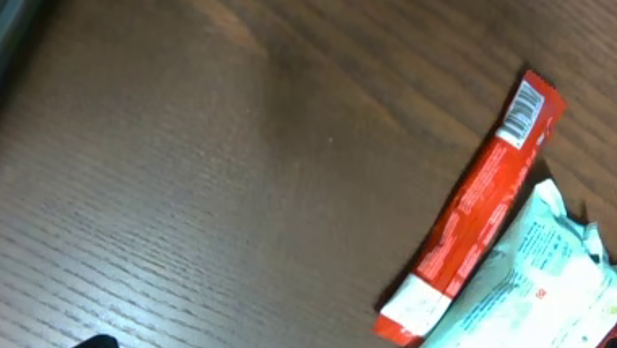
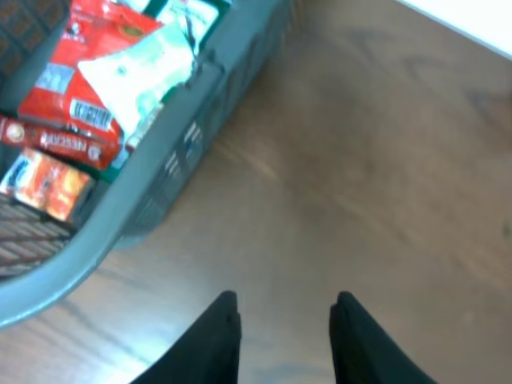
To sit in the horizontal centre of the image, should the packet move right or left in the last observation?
Right.

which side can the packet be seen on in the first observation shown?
Right.

